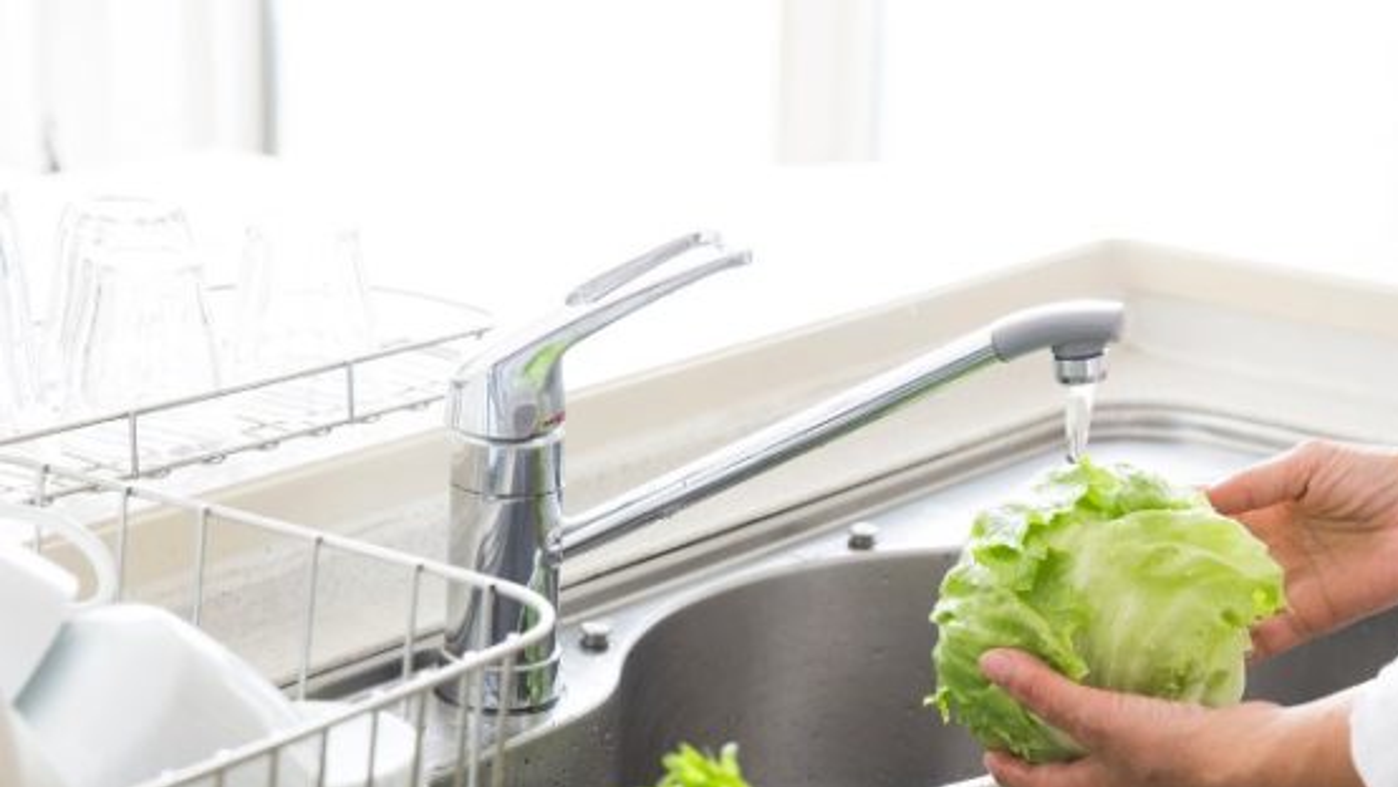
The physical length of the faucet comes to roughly 1.0 ft.
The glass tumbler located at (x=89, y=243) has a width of 0.2 ft.
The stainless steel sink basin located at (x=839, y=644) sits 6.3 ft from the camera.
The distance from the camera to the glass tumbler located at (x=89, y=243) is 5.7 ft.
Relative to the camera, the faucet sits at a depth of 5.4 ft.
